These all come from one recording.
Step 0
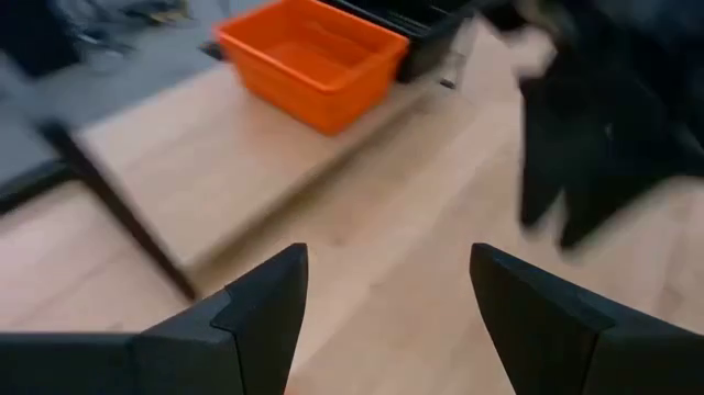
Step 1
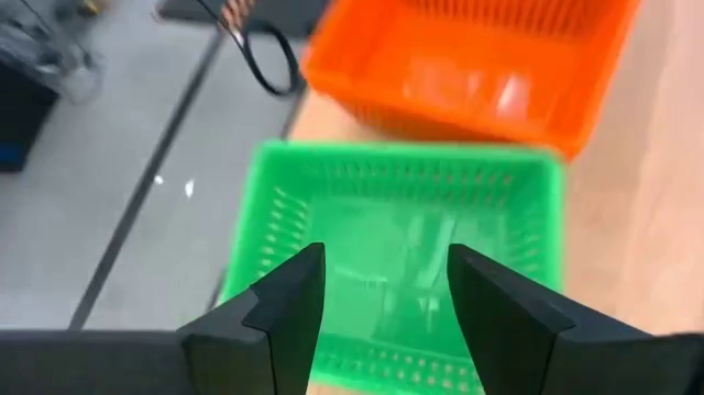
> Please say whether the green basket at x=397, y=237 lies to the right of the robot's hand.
Yes.
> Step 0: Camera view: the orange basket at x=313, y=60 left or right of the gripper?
left
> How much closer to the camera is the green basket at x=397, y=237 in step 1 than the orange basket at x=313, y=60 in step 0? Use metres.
0.177
